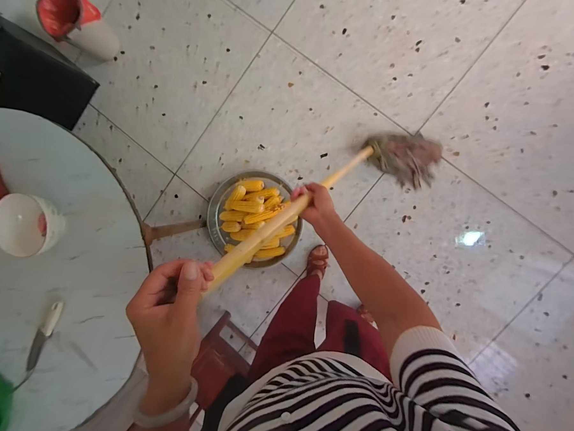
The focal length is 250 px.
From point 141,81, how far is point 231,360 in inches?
59.90

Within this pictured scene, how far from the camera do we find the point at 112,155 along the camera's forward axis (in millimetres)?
1417

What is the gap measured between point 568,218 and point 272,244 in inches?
54.50

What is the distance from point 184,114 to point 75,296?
987 millimetres

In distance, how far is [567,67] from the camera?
3.557ft

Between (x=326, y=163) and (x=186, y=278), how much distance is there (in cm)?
107.2

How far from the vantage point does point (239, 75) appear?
4.232 feet

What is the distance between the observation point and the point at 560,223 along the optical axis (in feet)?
3.800

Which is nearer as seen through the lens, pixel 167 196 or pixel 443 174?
pixel 443 174

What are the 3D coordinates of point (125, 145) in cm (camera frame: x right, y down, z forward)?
(-92.4, -40.0, 141.6)

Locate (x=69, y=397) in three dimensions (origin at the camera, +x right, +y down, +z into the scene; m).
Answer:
(-0.729, 0.610, 0.833)

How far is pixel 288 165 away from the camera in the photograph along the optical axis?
1275mm

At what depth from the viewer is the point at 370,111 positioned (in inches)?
47.37

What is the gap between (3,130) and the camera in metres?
0.844

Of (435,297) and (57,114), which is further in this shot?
(57,114)

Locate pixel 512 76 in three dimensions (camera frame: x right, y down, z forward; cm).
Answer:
(101.5, -62.4, 111.8)

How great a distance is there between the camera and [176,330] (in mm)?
244

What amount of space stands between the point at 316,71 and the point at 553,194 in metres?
1.244

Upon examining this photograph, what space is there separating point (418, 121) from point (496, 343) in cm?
111.3

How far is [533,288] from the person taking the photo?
1.157 metres
